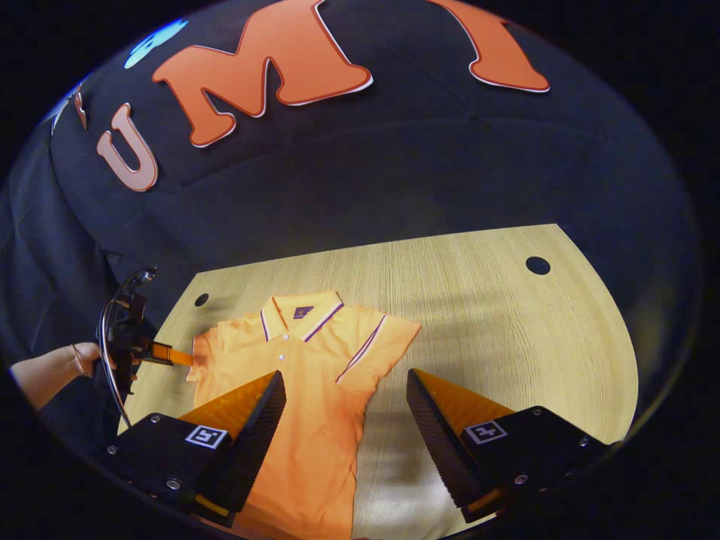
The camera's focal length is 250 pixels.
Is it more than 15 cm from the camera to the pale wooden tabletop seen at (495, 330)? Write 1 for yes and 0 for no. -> 1
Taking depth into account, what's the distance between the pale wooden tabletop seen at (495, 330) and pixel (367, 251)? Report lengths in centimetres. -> 34.3
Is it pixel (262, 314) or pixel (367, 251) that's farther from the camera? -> pixel (367, 251)
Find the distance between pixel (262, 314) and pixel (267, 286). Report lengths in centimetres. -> 11.1
